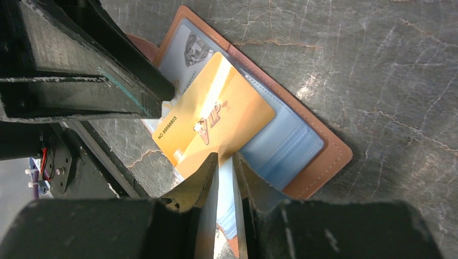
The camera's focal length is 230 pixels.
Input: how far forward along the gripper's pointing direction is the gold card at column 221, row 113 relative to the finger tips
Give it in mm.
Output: 24 millimetres.
